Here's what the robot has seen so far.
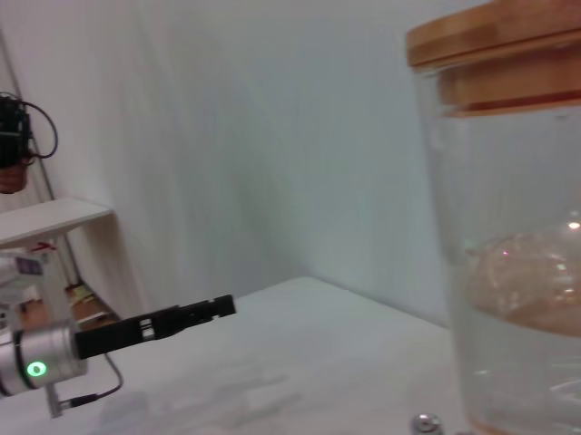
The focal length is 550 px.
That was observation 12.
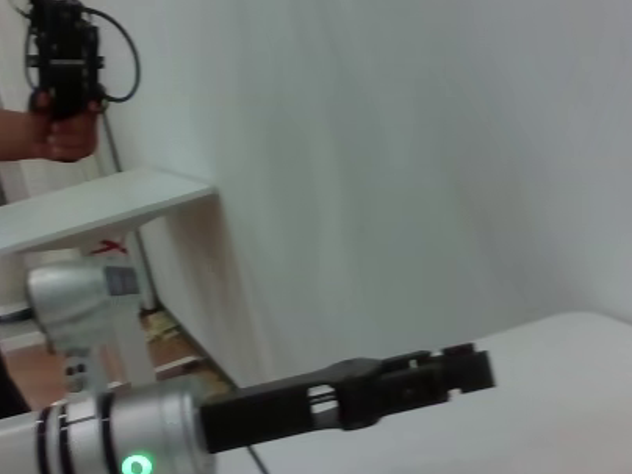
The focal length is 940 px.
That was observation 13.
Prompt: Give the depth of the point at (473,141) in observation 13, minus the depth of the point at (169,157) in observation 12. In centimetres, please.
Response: -39.0 cm

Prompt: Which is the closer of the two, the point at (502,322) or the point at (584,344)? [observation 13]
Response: The point at (584,344)

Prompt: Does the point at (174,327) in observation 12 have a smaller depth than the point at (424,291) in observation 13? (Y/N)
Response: Y

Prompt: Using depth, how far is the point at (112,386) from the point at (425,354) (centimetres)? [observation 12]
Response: Around 38.2 cm

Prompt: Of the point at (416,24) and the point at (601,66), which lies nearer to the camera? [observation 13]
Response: The point at (601,66)

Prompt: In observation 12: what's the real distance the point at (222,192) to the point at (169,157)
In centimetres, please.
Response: Around 28.8 cm

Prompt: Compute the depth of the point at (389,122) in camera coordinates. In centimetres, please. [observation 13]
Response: Around 116.4 cm

